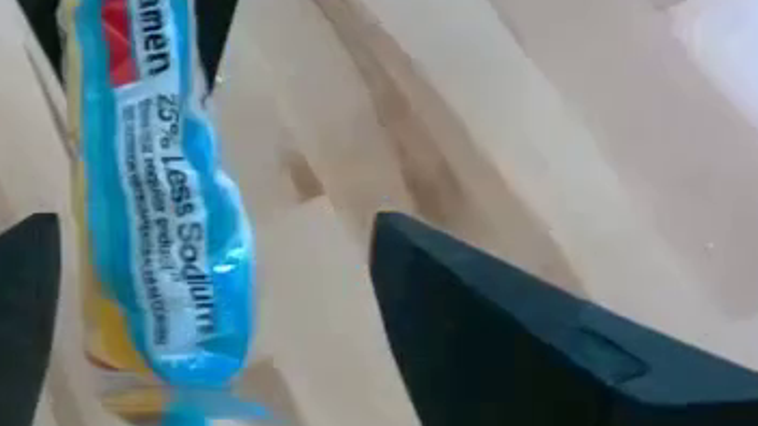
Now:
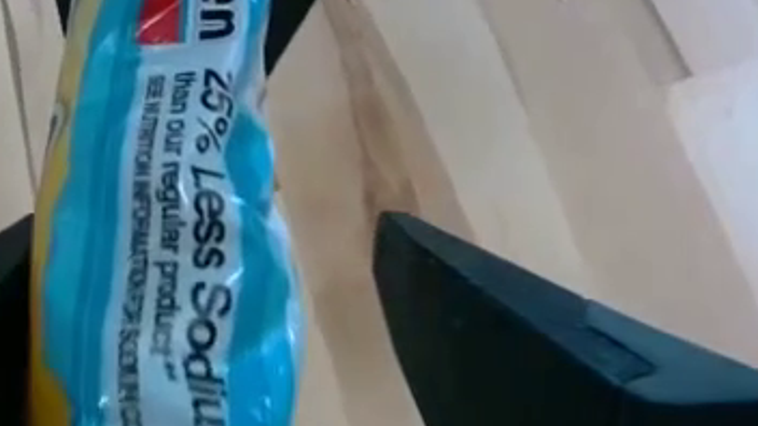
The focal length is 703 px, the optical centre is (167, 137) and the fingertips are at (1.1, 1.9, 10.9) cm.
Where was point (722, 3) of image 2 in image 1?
out of view
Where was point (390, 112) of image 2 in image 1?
[411, 101]
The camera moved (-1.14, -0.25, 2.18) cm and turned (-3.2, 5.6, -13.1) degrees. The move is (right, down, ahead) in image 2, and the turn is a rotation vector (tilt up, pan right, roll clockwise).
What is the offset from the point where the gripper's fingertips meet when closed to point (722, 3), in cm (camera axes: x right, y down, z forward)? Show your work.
Match in image 1: out of view, so can't triangulate
Estimated depth: about 24.0 cm
Right of the camera: about 19.3 cm
Down from the camera: about -4.7 cm
Offset = (right, down, depth) - fingertips = (19.3, -4.7, 24.0) - (1.1, 1.9, 10.9) = (18.2, -6.6, 13.1) cm
Between the fingers? no
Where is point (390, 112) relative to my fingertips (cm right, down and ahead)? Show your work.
Match in image 1: (411, 101)
Lens distortion: small
Corrected for the turn = (411, 101) rotated by (3.2, -5.6, 13.1) degrees = (343, 111)
Shift in x = 343 - 390 = -47 px
Pixels from centre = 343 - 167 = 176 px
Depth = (focal length * move right - pixels from centre * move ahead) / shift = (703 * (-1.14) - 176 * 2.18) / (-47) = (-801.42 - 383.68) / (-47) = -1185.1 / (-47) = 25.2 cm
Right of the camera = (x - centre x) * depth / focal length = (390 - 167) * 25.2 / 703 = 8.0 cm
Down from the camera = (y - centre y) * depth / focal length = (112 - 137) * 25.2 / 703 = -0.9 cm
Offset = (right, down, depth) - fingertips = (8.0, -0.9, 25.2) - (1.1, 1.9, 10.9) = (6.9, -2.8, 14.3) cm
Between the fingers? no
